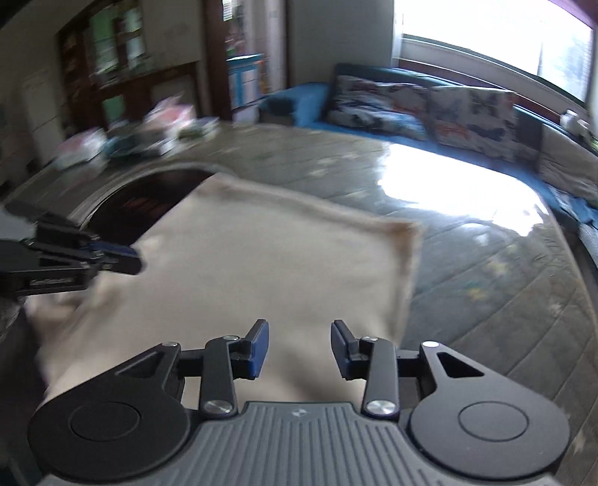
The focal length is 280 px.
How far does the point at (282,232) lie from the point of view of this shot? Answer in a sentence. The camera is 0.279 m from the point at (282,232).
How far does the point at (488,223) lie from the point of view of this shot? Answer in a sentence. The camera is 0.303 m from the point at (488,223).
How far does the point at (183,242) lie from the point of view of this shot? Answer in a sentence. The camera is 0.271 m from the point at (183,242).
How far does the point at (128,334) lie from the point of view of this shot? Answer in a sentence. The camera is 0.187 m from the point at (128,334).
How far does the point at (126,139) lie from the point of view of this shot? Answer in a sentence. The camera is 0.488 m from the point at (126,139).
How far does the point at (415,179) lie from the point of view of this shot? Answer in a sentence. The camera is 0.376 m from the point at (415,179).
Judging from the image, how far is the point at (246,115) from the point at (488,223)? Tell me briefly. 3.010 m
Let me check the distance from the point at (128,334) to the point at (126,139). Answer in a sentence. The distance is about 0.513 m.
